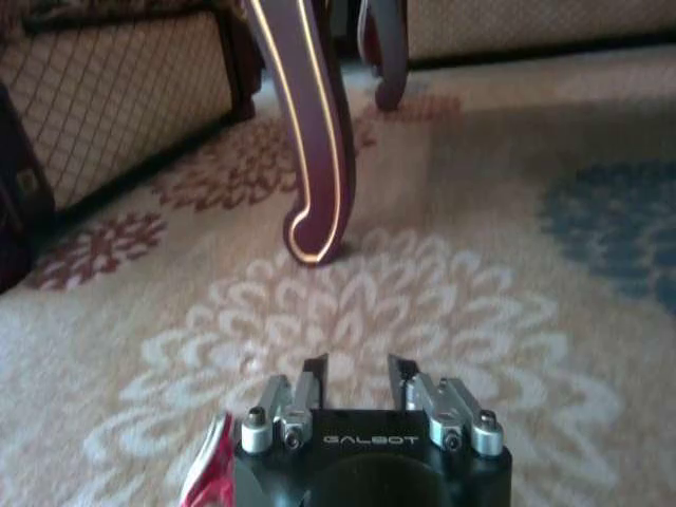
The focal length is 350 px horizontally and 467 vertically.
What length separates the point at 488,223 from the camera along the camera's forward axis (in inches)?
18.89

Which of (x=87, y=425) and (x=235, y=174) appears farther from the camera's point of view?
(x=235, y=174)

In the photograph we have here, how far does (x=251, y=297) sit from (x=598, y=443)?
346mm

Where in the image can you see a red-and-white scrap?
[208, 479]

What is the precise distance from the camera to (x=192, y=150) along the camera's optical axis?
941mm

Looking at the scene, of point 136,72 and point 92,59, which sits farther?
point 136,72

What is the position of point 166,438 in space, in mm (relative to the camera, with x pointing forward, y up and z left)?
(287, -113, 149)

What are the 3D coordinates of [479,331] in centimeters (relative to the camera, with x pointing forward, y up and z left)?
(33.3, -5.2, -13.1)

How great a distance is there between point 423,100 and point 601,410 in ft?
3.04

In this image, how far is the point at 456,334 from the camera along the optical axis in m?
0.33

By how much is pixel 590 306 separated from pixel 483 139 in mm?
461

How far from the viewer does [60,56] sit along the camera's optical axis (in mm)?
567

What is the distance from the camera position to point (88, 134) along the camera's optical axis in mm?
624

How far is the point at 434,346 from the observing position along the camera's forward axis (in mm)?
326

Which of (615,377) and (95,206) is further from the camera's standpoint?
(95,206)

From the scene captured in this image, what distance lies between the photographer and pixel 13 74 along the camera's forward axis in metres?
0.51

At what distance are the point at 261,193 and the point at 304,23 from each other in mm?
341

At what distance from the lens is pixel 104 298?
17.86 inches
